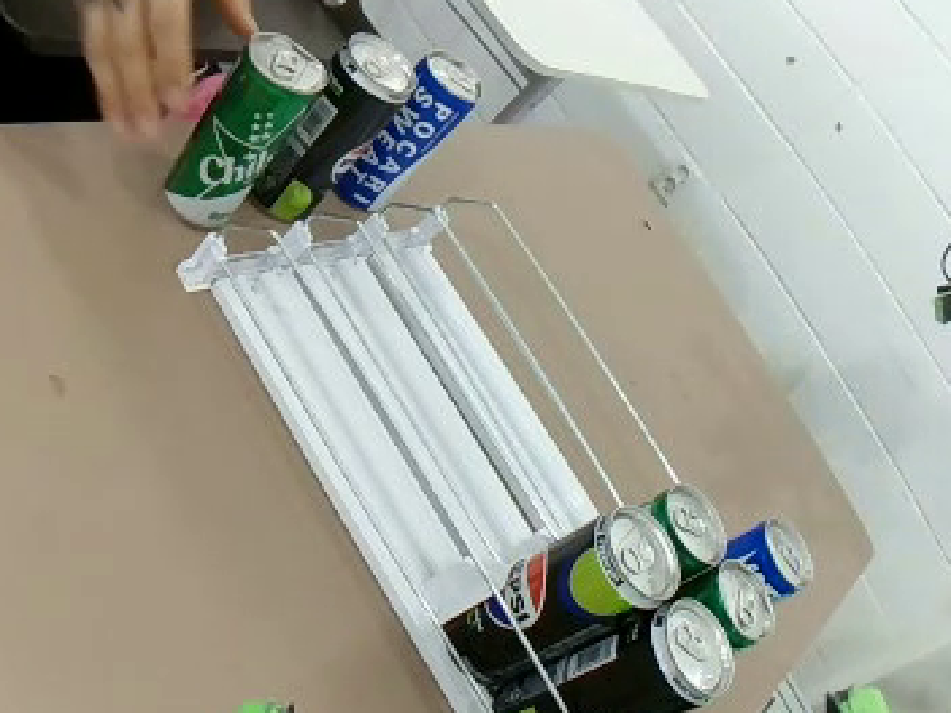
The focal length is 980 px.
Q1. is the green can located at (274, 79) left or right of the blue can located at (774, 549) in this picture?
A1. Left

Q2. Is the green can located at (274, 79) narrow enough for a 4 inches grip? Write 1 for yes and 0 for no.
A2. 1

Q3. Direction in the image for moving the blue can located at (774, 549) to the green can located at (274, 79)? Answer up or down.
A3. Up

